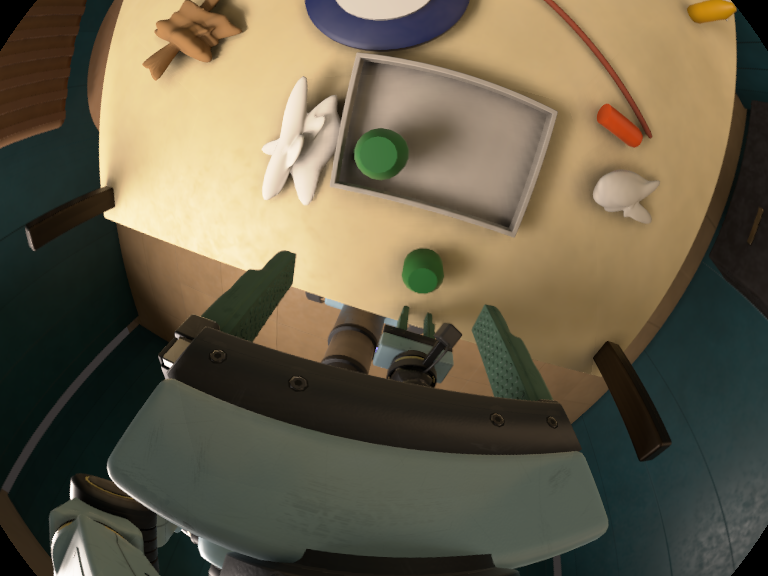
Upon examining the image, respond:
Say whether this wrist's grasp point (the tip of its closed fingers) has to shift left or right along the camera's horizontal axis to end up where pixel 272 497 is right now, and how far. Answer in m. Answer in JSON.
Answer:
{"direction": "left", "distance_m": 0.021}

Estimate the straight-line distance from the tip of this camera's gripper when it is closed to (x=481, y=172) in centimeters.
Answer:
29.1

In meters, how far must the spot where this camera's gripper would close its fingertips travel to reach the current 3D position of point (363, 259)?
0.31

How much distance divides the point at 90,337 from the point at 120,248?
2.880 feet

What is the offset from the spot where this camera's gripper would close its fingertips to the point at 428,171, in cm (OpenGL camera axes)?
(6.0, 16.9, -20.7)

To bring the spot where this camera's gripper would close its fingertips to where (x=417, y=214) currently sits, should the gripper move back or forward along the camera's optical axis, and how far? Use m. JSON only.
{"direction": "forward", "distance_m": 0.250}

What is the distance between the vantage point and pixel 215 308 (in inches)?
3.36

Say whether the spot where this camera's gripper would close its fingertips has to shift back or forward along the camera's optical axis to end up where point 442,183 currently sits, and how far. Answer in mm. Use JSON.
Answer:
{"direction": "forward", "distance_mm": 213}

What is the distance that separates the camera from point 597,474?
133.2 cm

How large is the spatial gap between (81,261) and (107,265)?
1.031 ft

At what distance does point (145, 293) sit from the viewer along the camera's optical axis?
6.060 ft

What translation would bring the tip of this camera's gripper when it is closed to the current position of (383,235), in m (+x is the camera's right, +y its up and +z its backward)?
(-0.004, 0.087, -0.276)

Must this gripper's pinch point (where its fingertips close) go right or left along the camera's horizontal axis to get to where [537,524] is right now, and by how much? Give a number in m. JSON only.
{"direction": "right", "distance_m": 0.028}

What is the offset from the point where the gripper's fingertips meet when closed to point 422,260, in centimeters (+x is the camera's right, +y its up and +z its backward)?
(5.4, 4.4, -24.5)

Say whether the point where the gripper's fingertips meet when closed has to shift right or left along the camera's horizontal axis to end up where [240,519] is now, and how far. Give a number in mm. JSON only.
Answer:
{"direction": "left", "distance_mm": 25}

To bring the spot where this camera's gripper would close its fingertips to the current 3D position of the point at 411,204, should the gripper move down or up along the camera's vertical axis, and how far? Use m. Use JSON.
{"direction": "up", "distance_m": 0.119}

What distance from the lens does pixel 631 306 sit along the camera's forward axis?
0.41 meters

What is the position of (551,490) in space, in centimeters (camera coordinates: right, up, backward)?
(3.8, -4.6, -4.2)

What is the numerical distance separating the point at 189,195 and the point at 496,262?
1.965ft

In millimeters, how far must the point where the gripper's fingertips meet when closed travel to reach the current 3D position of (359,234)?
298
